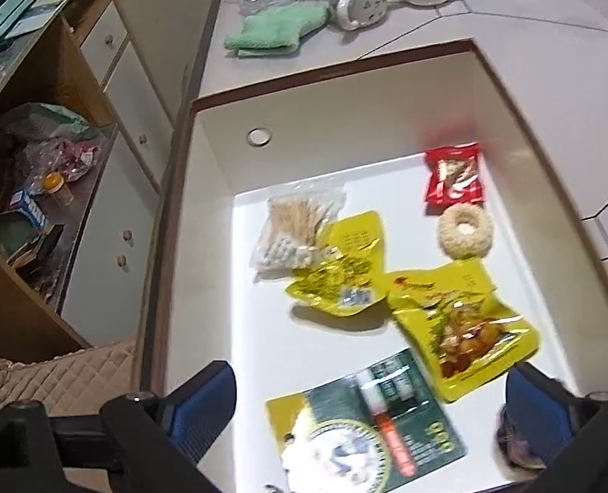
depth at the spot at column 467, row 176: 44 centimetres
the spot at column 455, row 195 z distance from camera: 44 centimetres
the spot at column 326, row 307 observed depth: 39 centimetres
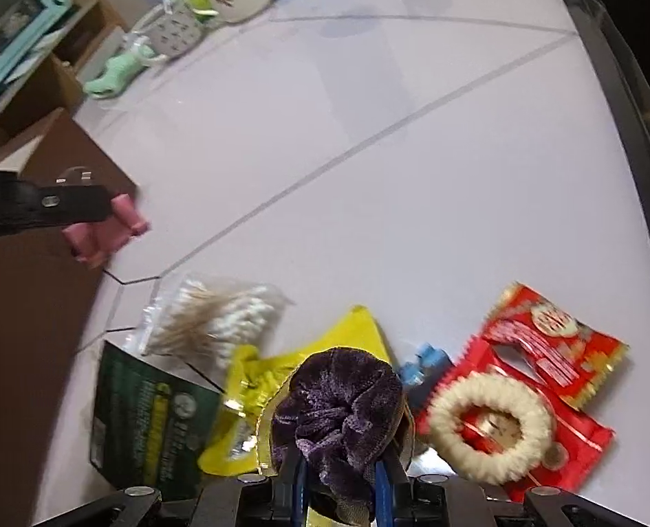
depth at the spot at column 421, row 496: 9 centimetres
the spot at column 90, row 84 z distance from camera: 74 centimetres
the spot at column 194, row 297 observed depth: 33 centimetres
